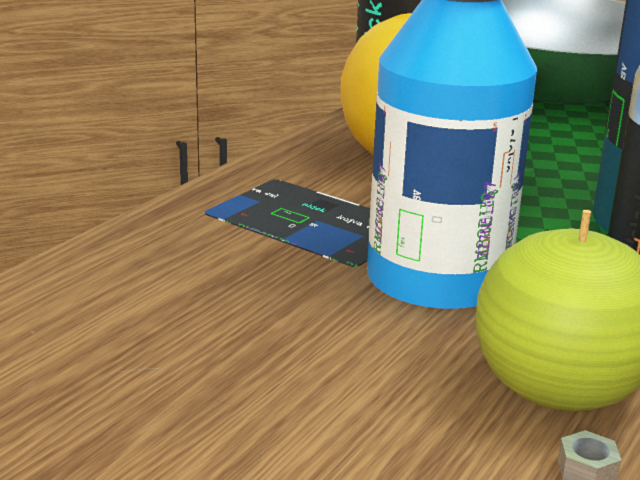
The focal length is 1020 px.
> For this image, determine the depth of the nut near (588,457).
30.9cm
> Give an estimate of the distance between the card near (301,220) and the nut near (588,457).
19.2cm
> Can you tell me whether the card near (301,220) or the surface at (562,242) is closer to the camera?
the surface at (562,242)
> depth of the surface at (216,45)
146.2cm
> Does the surface at (398,84) lie beyond 59cm of the camera?
no
> For the surface at (609,8) and the surface at (468,171), how much farther from the camera is the first?
33.5cm
> Can you tell if the surface at (369,178) is more than 20cm away from the camera?
yes
> How much is the distance from the surface at (609,8) to the surface at (468,171)?
39.0cm
